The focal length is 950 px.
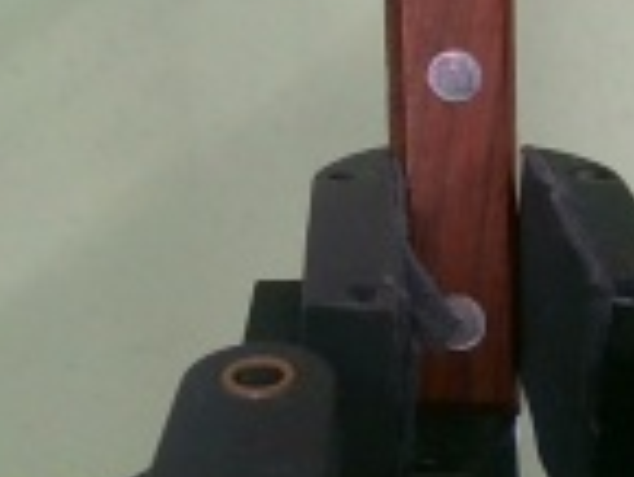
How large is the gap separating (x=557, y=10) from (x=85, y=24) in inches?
3.33

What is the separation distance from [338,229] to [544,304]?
0.85 inches

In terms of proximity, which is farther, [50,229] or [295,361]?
[50,229]

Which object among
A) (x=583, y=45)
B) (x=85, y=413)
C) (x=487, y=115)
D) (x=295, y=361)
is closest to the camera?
(x=295, y=361)

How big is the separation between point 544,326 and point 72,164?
90mm

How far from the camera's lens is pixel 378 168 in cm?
10.4

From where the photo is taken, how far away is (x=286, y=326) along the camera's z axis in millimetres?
91

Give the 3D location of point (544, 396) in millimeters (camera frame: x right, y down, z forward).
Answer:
(22, 15, 92)

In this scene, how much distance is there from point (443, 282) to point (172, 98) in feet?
0.249

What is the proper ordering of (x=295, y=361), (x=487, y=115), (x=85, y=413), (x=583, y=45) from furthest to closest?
1. (x=583, y=45)
2. (x=85, y=413)
3. (x=487, y=115)
4. (x=295, y=361)

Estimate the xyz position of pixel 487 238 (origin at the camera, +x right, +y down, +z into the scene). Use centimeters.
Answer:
(1.8, 0.0, 10.0)

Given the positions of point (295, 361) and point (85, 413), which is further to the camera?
point (85, 413)

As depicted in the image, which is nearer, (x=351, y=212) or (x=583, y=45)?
(x=351, y=212)

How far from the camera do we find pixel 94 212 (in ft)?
0.500

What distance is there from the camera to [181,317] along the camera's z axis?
0.485ft

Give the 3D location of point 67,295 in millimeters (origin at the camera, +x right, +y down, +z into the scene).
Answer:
(-38, 9, 148)

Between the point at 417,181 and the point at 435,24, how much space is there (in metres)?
0.016

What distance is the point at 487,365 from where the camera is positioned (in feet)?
0.329

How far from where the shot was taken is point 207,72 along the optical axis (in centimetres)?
16.2

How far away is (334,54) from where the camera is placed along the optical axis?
166 millimetres

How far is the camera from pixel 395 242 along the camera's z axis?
0.087 m

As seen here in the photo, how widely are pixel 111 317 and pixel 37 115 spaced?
3.7cm

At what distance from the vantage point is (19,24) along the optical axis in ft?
0.533
